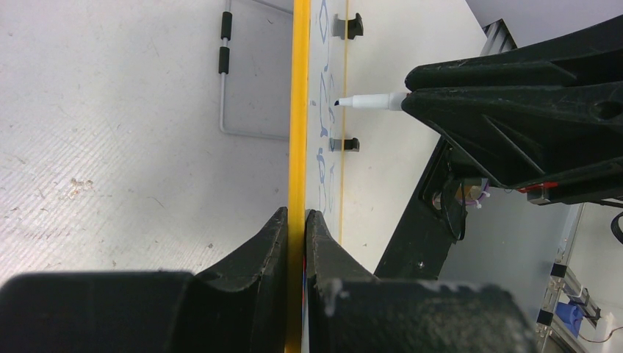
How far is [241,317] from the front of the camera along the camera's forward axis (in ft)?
0.16

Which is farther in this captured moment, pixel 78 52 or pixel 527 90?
pixel 78 52

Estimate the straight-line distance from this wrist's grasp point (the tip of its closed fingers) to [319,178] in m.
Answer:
0.03

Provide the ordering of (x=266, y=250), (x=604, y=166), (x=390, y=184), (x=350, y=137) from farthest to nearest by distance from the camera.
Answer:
(x=390, y=184)
(x=350, y=137)
(x=604, y=166)
(x=266, y=250)

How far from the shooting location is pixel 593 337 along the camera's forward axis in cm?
83.4

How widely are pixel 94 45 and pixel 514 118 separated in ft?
1.06

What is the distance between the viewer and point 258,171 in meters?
0.36

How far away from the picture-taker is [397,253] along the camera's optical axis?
47.5 cm

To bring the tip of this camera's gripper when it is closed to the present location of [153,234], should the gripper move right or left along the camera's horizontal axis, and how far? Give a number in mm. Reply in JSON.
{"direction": "left", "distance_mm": 143}

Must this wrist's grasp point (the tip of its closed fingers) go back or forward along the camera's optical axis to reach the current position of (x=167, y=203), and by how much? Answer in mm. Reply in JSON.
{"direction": "forward", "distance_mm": 158}

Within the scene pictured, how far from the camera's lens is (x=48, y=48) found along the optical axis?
257mm

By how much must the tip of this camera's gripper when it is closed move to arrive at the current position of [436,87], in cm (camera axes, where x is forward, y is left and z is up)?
(1.6, -7.1, 6.5)

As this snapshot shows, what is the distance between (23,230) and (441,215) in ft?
1.71

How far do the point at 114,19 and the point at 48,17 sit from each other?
0.05 metres

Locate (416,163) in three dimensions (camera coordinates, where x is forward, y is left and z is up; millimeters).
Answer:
(496, -167, 26)

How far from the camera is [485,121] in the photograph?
15.4 cm

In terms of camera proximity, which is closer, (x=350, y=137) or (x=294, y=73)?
(x=294, y=73)

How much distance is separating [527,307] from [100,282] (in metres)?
0.87

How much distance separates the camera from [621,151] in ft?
0.43

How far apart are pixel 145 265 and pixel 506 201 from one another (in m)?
0.65

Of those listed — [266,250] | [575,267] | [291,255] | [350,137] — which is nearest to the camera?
[266,250]

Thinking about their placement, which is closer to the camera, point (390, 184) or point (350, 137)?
point (350, 137)

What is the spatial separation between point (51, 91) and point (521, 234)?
2.645 feet

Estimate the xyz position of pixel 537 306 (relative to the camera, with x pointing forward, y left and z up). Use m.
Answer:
(0.719, -0.521, -0.287)

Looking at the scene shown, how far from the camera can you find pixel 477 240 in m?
0.58

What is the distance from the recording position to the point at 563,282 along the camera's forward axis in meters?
0.75

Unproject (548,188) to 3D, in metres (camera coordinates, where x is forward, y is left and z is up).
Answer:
(0.171, -0.130, -0.004)
